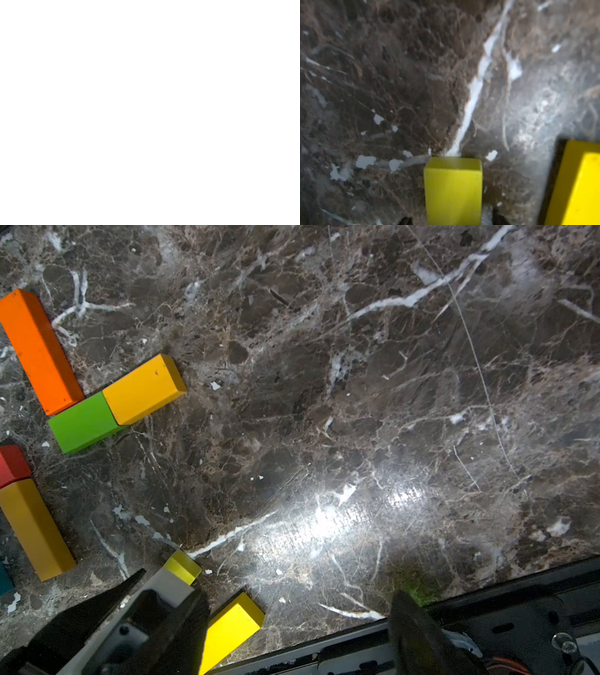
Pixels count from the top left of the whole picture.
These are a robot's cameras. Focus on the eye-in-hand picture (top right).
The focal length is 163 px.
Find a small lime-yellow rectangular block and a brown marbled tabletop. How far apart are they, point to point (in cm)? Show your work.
Small lime-yellow rectangular block: at (452, 186), depth ≈ 7.8 cm
Brown marbled tabletop: at (373, 78), depth ≈ 8.7 cm
Difference in the image plane ≈ 6.6 cm
Depth difference = 8.7 − 7.8 = 0.9 cm
Straight-line distance = √(difference in the image plane² + depth difference²) = √(6.6² + 0.9²) = 6.7 cm
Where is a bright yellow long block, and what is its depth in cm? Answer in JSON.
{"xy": [594, 210], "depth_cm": 7.1}
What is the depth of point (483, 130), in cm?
8.5
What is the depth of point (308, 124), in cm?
10.1
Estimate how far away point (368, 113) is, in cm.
9.3
